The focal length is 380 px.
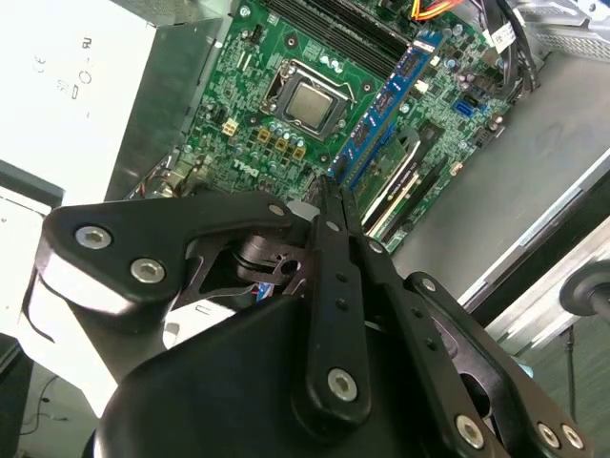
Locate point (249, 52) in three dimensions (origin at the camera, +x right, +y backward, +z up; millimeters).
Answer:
(-46, -319, 147)

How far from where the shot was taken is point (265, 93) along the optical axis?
332 millimetres

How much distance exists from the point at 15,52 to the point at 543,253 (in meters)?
0.31

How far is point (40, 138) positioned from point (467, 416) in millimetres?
247

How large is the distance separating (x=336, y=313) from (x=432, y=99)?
0.984ft

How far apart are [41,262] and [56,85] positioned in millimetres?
173

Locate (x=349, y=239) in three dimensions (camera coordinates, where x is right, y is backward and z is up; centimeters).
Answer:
(1.7, -13.9, -0.5)

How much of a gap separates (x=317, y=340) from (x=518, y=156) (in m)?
0.29

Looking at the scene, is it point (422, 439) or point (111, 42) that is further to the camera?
point (111, 42)

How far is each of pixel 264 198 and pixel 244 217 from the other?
0.02m

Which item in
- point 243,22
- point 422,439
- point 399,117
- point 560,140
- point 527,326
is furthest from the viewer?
point 527,326

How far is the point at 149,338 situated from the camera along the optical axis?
0.244 feet

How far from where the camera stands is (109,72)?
0.20 m

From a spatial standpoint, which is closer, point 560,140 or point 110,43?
point 110,43

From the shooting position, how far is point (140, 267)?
73mm

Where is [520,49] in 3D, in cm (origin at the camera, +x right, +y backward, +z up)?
(14.9, -25.6, 12.1)

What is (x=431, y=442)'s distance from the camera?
0.07 meters

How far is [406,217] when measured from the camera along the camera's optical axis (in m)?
0.38

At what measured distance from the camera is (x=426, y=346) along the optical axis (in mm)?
86

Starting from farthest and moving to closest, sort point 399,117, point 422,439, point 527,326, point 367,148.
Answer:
point 527,326, point 399,117, point 367,148, point 422,439

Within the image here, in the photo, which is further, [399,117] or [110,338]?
[399,117]

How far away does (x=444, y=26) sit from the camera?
30.1 cm

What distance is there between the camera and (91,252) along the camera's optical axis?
0.07 m
